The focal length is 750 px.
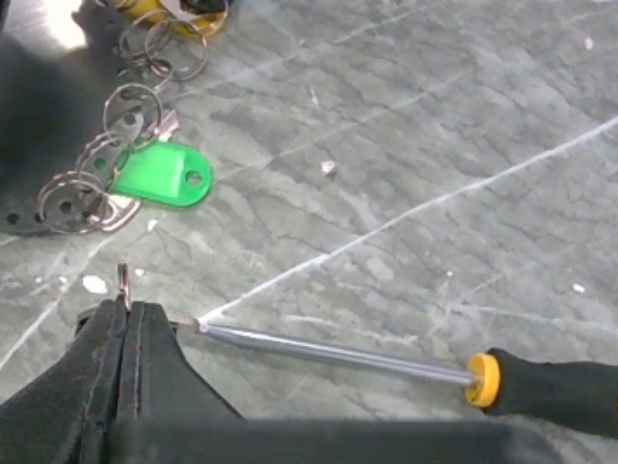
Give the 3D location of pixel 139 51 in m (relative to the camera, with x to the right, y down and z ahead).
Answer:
(-0.063, -0.068, 0.273)

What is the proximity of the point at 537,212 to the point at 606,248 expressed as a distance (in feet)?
0.09

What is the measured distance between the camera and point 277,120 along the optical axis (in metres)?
0.28

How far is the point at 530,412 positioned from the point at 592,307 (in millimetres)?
54

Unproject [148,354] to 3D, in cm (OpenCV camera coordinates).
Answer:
(-2.4, 1.8, 10.9)

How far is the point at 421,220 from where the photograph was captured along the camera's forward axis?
0.927 feet

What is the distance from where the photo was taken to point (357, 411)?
25.1 cm

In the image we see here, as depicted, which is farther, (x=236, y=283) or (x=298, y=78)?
(x=298, y=78)

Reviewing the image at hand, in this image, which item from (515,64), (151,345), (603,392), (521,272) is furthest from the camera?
(515,64)

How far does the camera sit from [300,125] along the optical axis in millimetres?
282

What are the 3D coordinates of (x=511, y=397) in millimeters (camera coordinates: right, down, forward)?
(61, 51, 250)

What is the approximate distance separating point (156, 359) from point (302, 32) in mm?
214

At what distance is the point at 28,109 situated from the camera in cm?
25.3

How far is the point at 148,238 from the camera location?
250mm

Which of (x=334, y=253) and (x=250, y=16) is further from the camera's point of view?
(x=250, y=16)

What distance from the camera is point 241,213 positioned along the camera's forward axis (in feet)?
0.86

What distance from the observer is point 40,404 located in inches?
3.44

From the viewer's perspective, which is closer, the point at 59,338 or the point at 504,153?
the point at 59,338

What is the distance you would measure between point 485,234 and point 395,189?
0.04m

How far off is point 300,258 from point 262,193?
2.7 centimetres

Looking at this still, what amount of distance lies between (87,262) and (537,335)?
0.16m

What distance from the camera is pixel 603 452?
271mm

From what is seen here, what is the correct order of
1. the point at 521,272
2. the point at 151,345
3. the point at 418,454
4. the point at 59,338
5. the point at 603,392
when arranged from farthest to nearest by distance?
the point at 521,272 > the point at 603,392 > the point at 59,338 > the point at 151,345 > the point at 418,454
